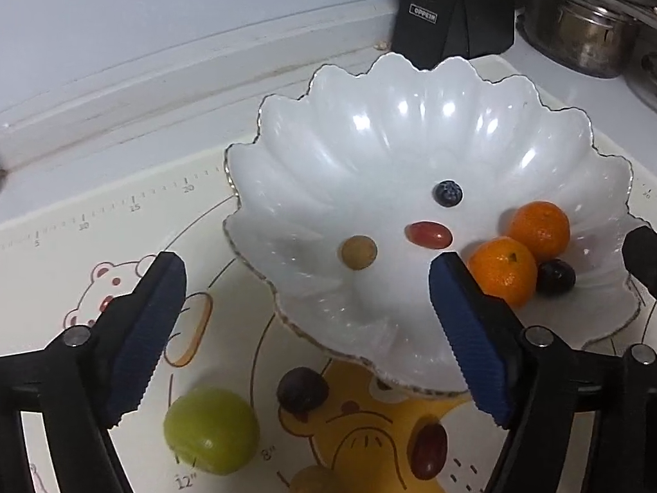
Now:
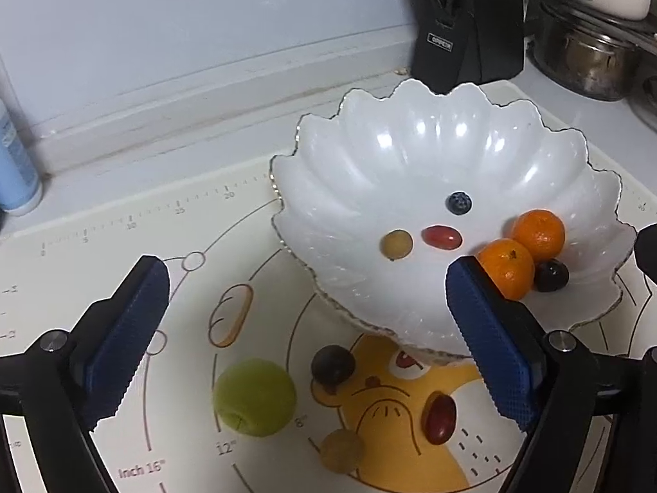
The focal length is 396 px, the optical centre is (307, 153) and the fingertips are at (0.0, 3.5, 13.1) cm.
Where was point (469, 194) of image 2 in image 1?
[459, 183]
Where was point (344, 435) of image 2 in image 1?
[316, 474]
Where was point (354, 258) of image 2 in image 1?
[324, 262]
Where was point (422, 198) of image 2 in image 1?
[405, 188]
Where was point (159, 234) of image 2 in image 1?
[113, 235]
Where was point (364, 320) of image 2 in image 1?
[331, 349]
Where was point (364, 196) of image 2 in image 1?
[338, 187]
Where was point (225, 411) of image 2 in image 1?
[178, 447]
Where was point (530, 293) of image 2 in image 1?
[531, 301]
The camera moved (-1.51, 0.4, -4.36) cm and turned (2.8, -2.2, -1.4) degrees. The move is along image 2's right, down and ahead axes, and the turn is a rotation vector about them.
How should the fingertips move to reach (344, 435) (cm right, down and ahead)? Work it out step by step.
In image 1: (316, 474)
Lens distortion: too large to triangulate
Depth by eye ≈ 18.1 cm
Right of the camera ≈ 2.1 cm
Down from the camera ≈ 15.8 cm
From the fingertips = (right, down, depth) - fingertips = (2.1, 15.8, 18.1) - (0.0, 3.5, 13.1) = (2.1, 12.3, 5.0) cm
Between the fingers? no
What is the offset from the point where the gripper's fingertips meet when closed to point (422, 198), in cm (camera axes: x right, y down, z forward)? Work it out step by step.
In image 1: (405, 188)
Lens distortion: too large to triangulate
Depth by eye ≈ 34.6 cm
Right of the camera ≈ 10.4 cm
Down from the camera ≈ 4.1 cm
From the fingertips = (right, down, depth) - fingertips = (10.4, 4.1, 34.6) - (0.0, 3.5, 13.1) = (10.4, 0.6, 21.5) cm
Between the fingers? no
